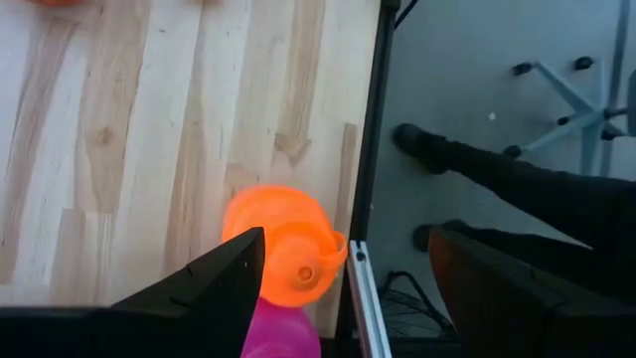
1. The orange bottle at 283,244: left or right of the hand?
Left
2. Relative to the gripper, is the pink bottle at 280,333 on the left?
Yes
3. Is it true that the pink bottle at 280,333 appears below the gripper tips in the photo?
Yes
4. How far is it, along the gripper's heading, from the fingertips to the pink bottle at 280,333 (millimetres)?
63 millimetres
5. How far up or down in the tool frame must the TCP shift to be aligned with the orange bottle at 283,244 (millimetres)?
26 millimetres down
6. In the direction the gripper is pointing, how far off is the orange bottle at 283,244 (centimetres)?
3.9 centimetres
